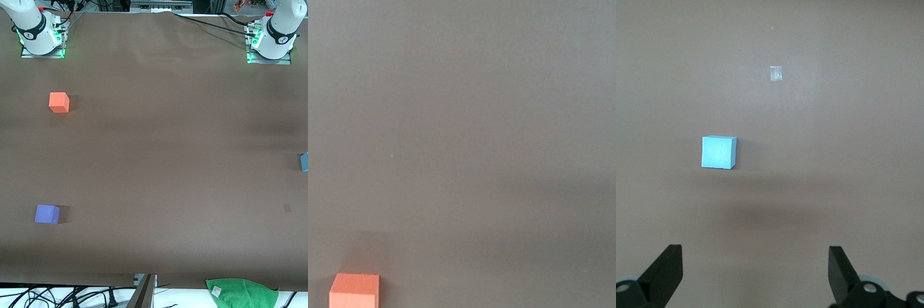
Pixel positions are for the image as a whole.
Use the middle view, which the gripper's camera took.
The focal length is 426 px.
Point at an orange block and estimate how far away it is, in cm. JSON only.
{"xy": [354, 305], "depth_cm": 56.1}
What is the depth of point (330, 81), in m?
0.54
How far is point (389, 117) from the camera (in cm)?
55.2
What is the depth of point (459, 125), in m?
0.55
